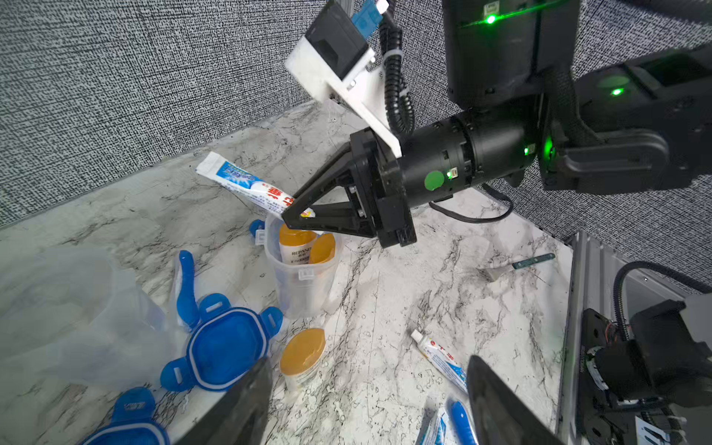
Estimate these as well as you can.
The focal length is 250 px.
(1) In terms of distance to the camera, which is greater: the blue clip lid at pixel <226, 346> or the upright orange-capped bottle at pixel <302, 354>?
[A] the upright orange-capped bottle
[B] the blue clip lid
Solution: B
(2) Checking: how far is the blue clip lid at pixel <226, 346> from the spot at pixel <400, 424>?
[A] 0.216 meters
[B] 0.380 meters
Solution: A
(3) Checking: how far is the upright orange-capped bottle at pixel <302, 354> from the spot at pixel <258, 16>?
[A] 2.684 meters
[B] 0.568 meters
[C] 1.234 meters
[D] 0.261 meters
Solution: B
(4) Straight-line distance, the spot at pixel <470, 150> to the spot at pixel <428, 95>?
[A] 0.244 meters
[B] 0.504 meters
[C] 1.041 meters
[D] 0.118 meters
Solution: B
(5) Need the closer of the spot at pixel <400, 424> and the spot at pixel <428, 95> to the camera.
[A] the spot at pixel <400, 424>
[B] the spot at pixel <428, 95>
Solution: A
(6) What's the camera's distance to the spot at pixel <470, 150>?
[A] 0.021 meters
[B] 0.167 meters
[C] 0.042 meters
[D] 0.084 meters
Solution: B
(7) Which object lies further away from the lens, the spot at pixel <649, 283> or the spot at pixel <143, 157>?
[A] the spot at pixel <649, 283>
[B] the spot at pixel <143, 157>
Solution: A
